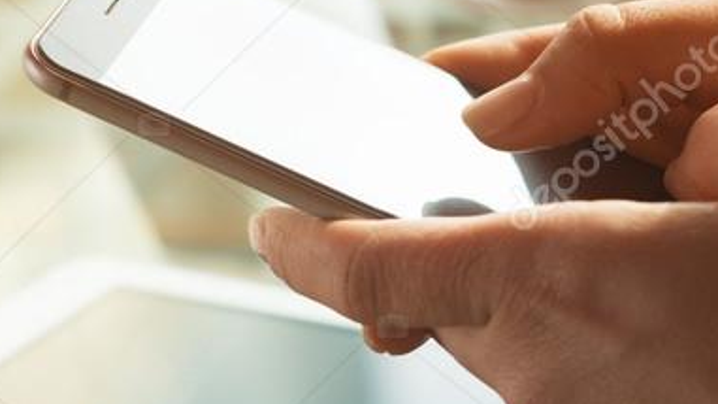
So how far away from us is the smartphone @ x=293, y=101 in this picture? Roughly 58.8 cm from the viewpoint.
